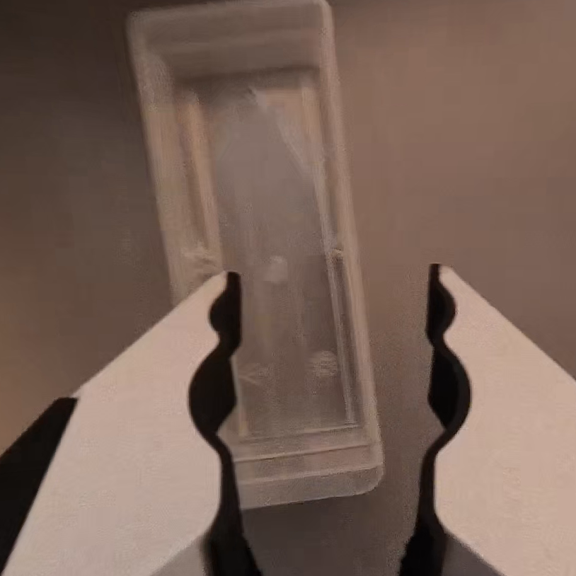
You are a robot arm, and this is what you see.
the point at (x=374, y=514) z-depth: 209 mm
the point at (x=111, y=82) z-depth: 213 mm
the point at (x=177, y=465) z-depth: 81 mm
the point at (x=18, y=161) distance from the point at (x=545, y=419): 199 mm
est. distance the point at (x=111, y=82) to the point at (x=111, y=90): 3 mm
the point at (x=545, y=419) camera depth: 83 mm
point-to-point distance the point at (x=508, y=516)–the point at (x=374, y=514): 152 mm
depth to the point at (x=111, y=90): 213 mm
